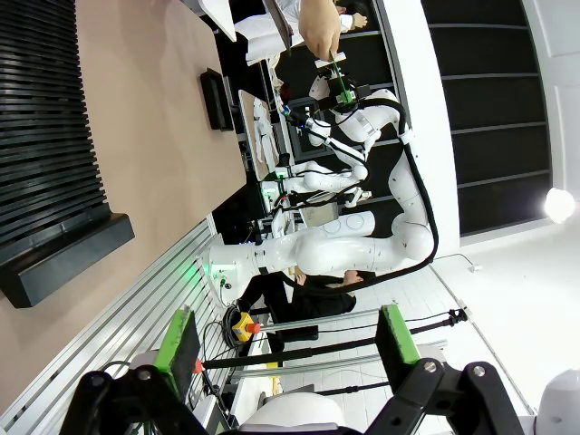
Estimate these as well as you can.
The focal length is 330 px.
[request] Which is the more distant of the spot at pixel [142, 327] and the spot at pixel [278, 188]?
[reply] spot at pixel [278, 188]
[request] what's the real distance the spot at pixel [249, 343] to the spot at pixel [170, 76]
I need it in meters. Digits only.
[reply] 0.99
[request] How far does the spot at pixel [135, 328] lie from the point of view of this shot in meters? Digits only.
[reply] 0.61
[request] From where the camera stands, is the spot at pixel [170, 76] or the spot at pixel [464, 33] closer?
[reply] spot at pixel [170, 76]
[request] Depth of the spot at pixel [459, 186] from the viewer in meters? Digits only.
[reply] 4.81
